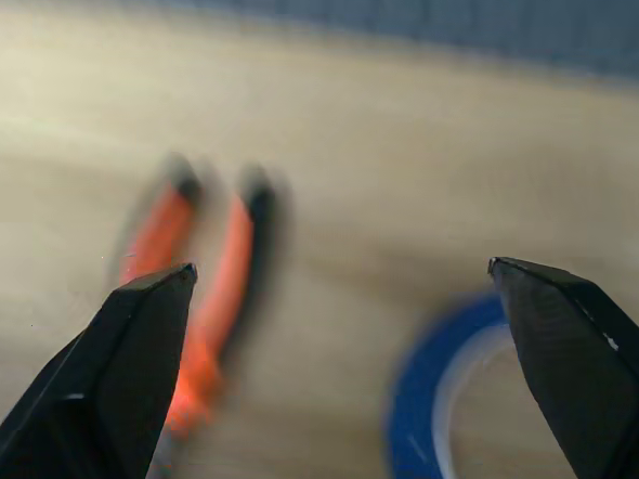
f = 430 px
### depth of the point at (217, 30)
23.6 cm

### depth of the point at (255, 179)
19.2 cm

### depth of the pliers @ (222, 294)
16.8 cm

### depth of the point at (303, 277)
17.3 cm

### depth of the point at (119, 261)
17.5 cm

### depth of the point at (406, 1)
21.1 cm

